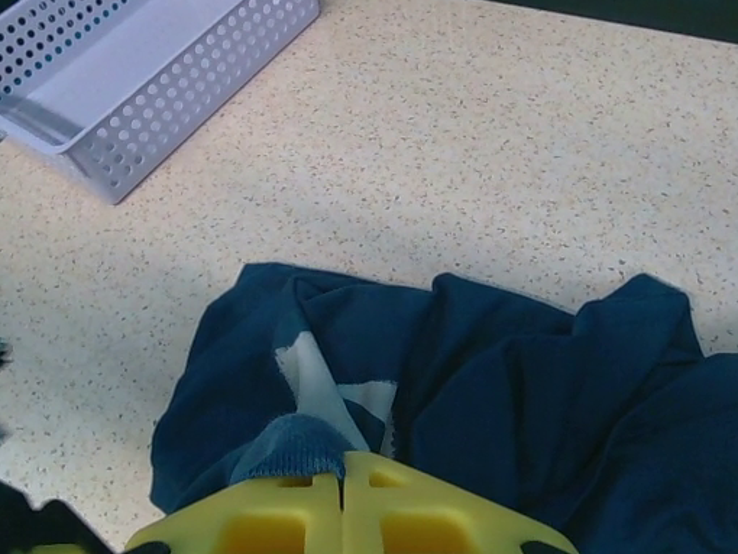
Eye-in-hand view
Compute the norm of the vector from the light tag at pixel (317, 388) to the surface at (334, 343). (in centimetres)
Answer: ~4 centimetres
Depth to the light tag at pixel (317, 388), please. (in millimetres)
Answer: ~322 millimetres
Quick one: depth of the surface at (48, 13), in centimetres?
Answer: ~59 centimetres
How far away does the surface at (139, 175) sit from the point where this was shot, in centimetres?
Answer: ~50 centimetres
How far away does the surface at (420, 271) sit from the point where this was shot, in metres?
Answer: ~0.41 metres
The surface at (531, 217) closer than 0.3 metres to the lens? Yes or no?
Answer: No
